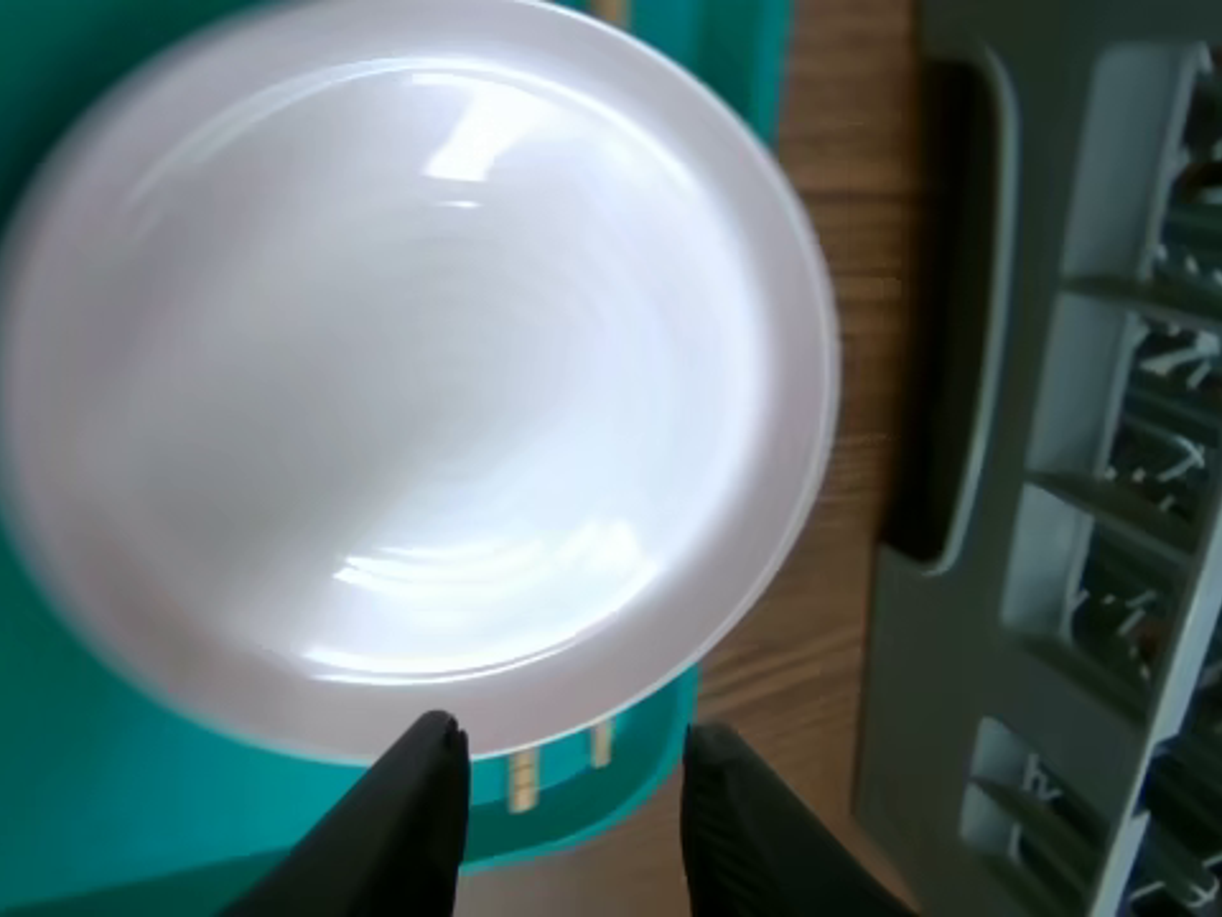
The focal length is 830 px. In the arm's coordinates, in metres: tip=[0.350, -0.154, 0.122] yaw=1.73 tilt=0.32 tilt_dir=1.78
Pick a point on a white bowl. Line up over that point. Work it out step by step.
White bowl: pixel (408, 340)
Where the gripper would land: (417, 394)
Error right in the image ≈ -0.002 m
Error up in the image ≈ 0.013 m
Image right, in the arm's axes = (cos(yaw), sin(yaw)) = (cos(1.73), sin(1.73)) = (-0.159, 0.987)
Image up, in the arm's axes = (-sin(yaw), cos(yaw)) = (-0.987, -0.159)
Move = error right × image right + error up × image up = -0.002 × (-0.159, 0.987) + 0.013 × (-0.987, -0.159) = (-0.013, -0.004) m
Goal = tip + move = (0.350, -0.154) + (-0.013, -0.004) = (0.337, -0.158) m
Distance to move = √((-0.013)² + (-0.004)²) = 0.014 m
Already lined up (within 0.02 m)? 0.014 < 0.02, so yes
